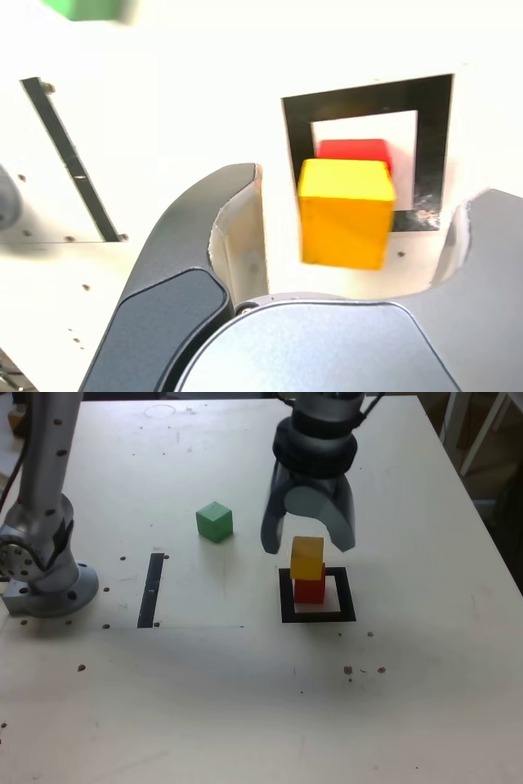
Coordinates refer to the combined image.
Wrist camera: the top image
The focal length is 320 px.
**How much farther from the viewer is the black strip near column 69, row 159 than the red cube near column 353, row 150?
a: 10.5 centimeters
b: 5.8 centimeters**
b

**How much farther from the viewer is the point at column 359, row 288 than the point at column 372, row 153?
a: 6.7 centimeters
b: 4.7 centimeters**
a

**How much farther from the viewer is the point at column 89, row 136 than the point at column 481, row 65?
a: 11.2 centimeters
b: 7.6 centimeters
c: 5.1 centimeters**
b

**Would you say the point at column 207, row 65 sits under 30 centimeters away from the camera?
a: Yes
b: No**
a

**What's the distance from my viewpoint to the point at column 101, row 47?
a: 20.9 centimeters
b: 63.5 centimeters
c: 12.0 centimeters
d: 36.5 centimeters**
a

